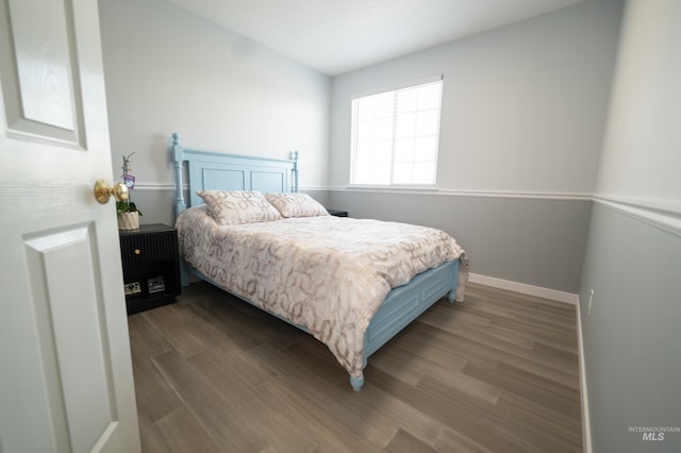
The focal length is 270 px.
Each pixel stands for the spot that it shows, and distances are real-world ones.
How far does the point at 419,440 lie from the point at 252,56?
12.1ft

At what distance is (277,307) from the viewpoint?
167cm

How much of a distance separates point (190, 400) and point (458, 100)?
3.42 m

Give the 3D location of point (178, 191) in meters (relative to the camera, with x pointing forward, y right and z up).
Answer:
(2.64, -1.59, 0.34)

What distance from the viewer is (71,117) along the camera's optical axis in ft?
2.17

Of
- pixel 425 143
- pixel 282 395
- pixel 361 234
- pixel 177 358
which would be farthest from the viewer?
pixel 425 143

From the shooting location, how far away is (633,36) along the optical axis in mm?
1492

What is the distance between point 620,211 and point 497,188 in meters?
1.77

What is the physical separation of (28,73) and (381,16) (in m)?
2.78

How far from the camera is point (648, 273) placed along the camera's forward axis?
670mm

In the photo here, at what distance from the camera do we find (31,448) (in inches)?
20.2

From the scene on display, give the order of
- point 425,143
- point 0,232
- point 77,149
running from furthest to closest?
point 425,143
point 77,149
point 0,232

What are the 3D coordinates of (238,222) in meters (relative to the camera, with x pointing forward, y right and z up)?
(2.40, -0.91, 0.03)

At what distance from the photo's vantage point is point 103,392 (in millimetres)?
752

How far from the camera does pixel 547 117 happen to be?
2479mm

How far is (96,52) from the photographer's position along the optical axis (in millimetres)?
729

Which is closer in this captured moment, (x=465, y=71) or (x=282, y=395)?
(x=282, y=395)

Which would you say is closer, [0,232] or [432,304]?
[0,232]

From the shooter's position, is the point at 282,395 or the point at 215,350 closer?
the point at 282,395

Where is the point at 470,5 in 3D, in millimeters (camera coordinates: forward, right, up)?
(2340, 1136, 1924)

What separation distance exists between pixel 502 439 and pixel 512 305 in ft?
5.04

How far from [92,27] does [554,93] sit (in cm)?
319

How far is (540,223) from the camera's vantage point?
257cm
